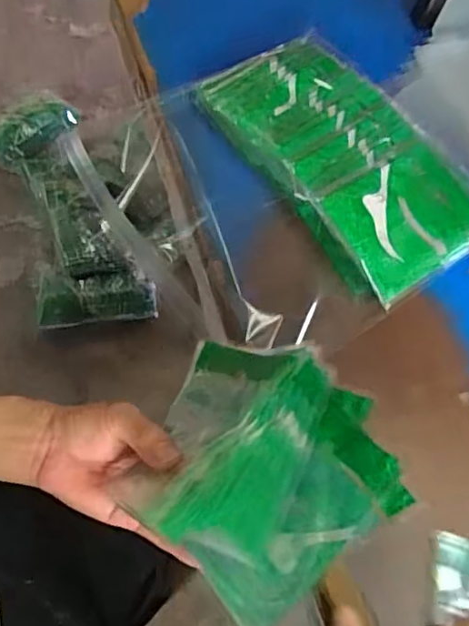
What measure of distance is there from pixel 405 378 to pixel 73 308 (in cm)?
87.6

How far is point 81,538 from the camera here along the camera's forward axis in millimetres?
528

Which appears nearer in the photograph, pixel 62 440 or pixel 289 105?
pixel 62 440

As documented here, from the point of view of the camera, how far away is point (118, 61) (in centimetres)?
159.1

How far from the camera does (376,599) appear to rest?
1.335 ft

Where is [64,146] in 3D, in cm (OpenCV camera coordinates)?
(-42.7, -41.6, 139.7)

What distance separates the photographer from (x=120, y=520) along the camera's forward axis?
0.417 metres

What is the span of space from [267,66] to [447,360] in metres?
0.319

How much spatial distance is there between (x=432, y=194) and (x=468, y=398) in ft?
0.586

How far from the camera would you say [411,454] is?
448mm

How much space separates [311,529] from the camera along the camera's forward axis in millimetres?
378

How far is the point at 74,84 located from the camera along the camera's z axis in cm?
165.7

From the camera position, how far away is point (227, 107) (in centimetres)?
54.3

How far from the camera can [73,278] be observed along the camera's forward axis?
1205 millimetres

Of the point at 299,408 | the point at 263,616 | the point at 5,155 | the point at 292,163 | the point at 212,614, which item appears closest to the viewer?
the point at 263,616

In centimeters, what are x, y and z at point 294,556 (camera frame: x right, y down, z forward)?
(3.4, 14.3, 36.6)

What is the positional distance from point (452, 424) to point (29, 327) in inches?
37.83

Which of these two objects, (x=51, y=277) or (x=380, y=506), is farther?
(x=51, y=277)

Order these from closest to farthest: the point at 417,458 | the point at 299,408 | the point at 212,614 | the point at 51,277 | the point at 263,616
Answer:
the point at 263,616 < the point at 299,408 < the point at 417,458 < the point at 212,614 < the point at 51,277

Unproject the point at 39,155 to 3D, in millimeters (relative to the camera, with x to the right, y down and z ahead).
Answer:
(-485, -392, 1382)

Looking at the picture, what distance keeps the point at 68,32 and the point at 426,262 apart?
154.4cm

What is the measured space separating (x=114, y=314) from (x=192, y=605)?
1.806 feet

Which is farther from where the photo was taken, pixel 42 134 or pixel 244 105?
pixel 42 134
